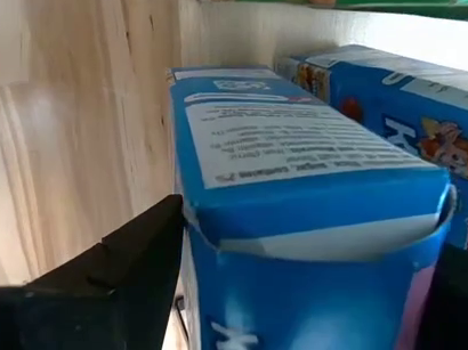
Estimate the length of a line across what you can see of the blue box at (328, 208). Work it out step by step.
Actual size ~ 4.6 cm
Endpoints: (184, 208), (453, 208)
Size in the image = 453 - 184 = 269 px
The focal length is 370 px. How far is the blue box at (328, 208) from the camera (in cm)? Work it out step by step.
Depth = focal length * actual size / size in the image = 370 * 4.6 / 269 = 6.3 cm
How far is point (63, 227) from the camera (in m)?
0.211
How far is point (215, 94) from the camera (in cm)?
11.8
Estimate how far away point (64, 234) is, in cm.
21.2
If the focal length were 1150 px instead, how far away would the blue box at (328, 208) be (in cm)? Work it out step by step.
Depth = focal length * actual size / size in the image = 1150 * 4.6 / 269 = 19.7 cm
